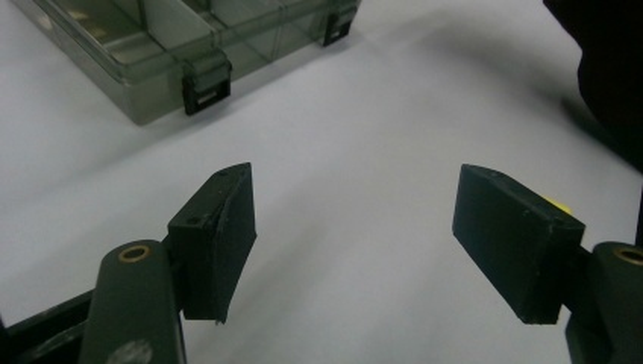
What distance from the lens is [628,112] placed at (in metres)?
0.257

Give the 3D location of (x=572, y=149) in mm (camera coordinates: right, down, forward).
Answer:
(203, -26, 262)

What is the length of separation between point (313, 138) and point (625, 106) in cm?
25.4

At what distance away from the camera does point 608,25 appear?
0.791ft

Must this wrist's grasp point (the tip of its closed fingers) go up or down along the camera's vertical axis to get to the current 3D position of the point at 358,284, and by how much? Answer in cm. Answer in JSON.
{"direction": "down", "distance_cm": 4.2}

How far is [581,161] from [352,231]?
0.212 m

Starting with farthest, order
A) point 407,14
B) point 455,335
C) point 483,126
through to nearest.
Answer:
point 407,14, point 483,126, point 455,335

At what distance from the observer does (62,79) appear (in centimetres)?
17.1

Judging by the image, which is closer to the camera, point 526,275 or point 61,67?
point 526,275

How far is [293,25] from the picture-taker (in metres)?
0.204

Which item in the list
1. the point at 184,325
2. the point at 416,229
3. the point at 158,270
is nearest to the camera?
the point at 158,270

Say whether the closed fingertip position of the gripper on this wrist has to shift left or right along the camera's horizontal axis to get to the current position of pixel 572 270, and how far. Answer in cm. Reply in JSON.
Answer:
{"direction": "right", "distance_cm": 4.3}

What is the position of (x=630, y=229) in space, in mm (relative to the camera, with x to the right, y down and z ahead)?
(217, 34, 228)

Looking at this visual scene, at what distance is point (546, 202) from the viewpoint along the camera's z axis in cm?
7.6

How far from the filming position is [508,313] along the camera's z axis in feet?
0.556

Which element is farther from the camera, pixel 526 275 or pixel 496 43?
pixel 496 43

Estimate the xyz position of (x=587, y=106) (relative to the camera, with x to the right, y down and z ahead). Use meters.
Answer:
(0.232, -0.064, 0.282)

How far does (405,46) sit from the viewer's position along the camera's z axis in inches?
10.89

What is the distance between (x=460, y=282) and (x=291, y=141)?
0.390 feet

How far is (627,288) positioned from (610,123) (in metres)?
0.295

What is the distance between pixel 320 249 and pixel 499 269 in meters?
0.090

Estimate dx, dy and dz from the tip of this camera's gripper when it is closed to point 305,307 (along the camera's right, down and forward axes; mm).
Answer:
(-17, 49, 31)

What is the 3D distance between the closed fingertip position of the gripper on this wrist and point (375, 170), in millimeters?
87

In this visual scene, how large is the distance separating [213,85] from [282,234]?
0.286 ft

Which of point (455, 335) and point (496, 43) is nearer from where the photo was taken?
point (455, 335)

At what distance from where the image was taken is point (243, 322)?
0.134 metres

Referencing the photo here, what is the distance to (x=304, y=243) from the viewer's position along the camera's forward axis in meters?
0.159
